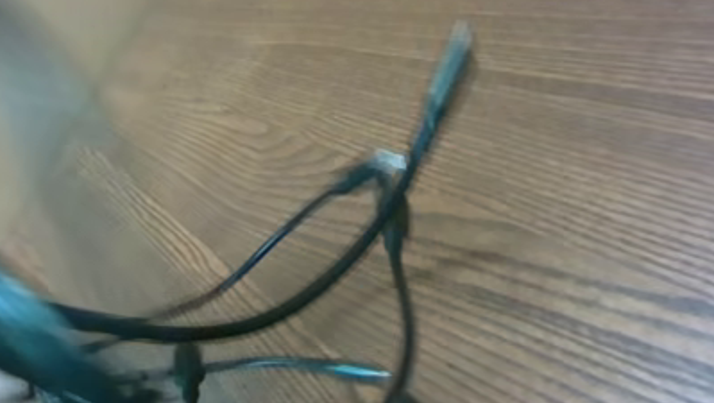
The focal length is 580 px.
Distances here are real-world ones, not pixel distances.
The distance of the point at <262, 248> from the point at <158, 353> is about 5.3 in.
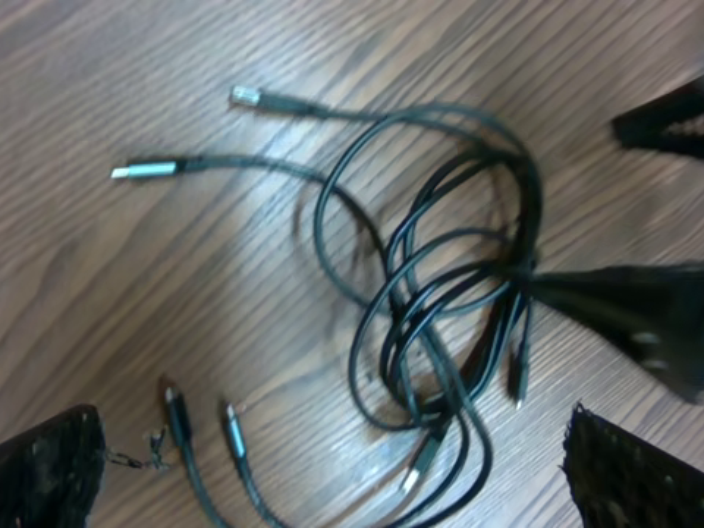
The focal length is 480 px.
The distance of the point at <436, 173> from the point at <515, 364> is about 5.0 in.
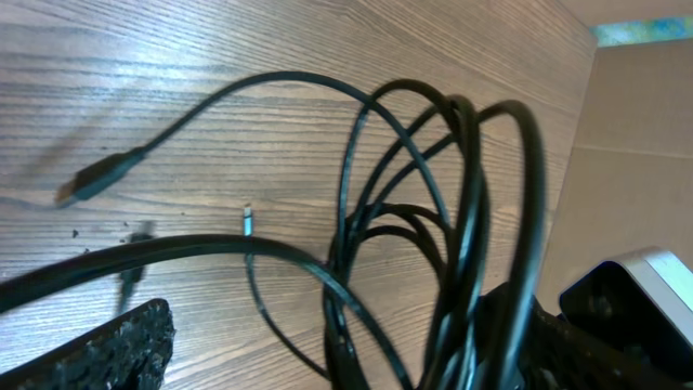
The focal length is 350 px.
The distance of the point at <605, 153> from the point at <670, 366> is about 30.3 in.
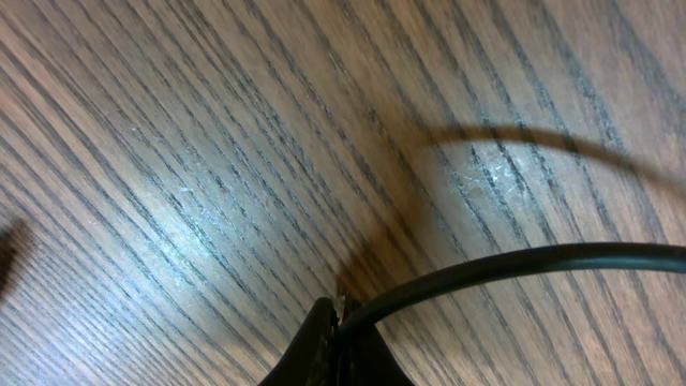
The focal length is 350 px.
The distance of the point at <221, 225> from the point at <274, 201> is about 0.7 in.
